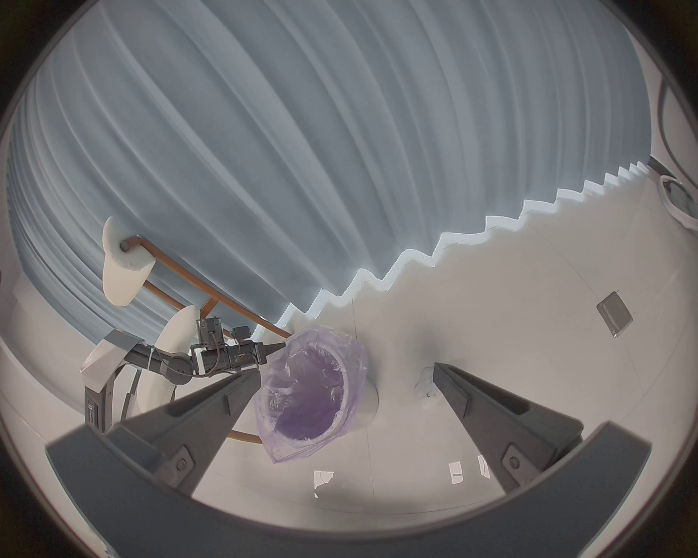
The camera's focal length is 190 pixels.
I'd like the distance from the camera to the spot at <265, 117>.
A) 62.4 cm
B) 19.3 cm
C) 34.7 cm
C) 34.7 cm
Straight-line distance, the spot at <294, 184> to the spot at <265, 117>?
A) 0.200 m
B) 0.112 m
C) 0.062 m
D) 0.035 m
A) 0.200 m
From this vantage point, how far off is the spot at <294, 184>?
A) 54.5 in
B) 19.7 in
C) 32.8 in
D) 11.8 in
B) 19.7 in
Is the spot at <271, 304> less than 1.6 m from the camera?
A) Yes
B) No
A) Yes
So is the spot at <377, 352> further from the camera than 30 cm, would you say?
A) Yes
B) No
A) Yes
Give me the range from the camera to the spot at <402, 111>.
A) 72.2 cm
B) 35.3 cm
B) 35.3 cm
